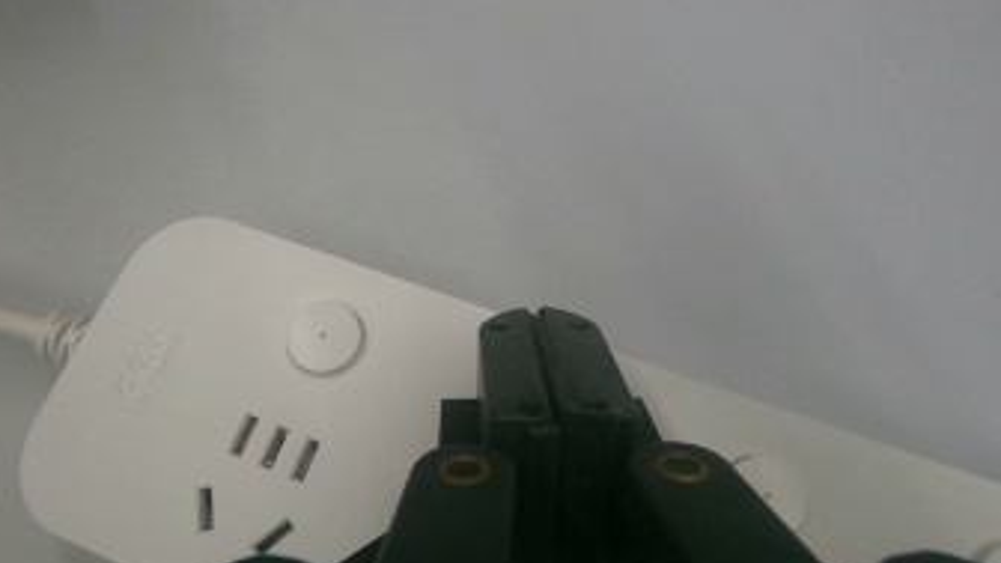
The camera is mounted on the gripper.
Is the round button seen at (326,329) thinner than 30 mm in width? Reply YES or NO.
YES.
Assuming the round button stays put, should the power strip be carried down or up in the picture to reach it?
Up.
